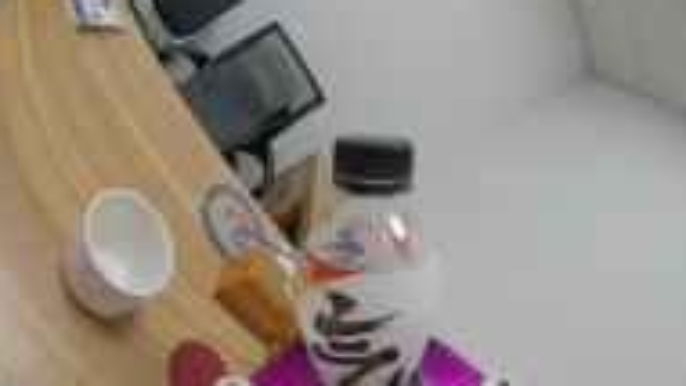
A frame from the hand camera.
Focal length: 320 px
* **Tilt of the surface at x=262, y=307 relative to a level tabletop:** 87°
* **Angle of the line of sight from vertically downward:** 78°
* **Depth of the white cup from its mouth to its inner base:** 7.8 centimeters
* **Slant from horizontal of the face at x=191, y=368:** 3°
